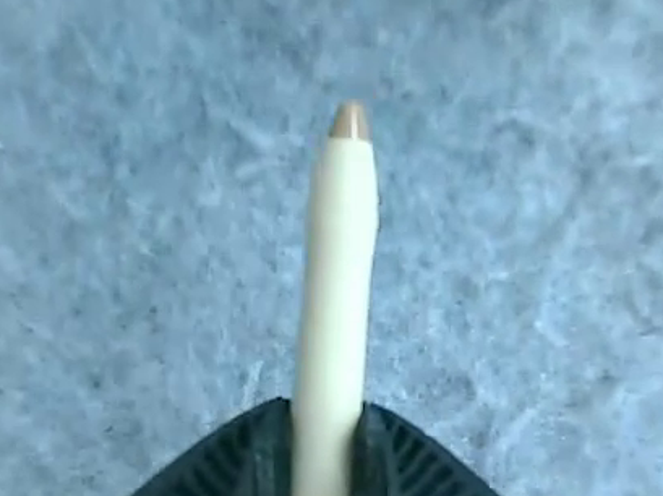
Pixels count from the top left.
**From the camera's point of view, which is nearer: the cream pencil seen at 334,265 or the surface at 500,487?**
The cream pencil seen at 334,265.

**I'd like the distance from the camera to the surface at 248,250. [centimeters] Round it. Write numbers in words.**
Sixteen centimetres.

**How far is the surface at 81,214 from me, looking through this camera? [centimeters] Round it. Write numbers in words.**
Sixteen centimetres.

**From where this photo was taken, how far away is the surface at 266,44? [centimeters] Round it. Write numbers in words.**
Fifteen centimetres.

